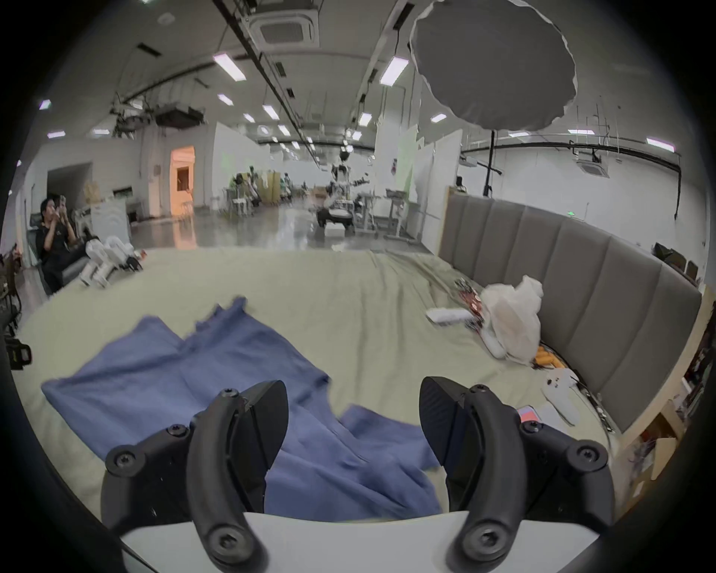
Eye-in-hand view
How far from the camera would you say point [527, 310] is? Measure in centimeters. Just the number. 36.0
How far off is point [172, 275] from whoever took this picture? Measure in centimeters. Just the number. 57.7
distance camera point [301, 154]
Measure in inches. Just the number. 235.8
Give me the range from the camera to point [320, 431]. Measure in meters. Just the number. 0.241
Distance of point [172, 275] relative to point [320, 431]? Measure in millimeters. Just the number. 746
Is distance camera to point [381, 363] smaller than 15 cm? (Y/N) N
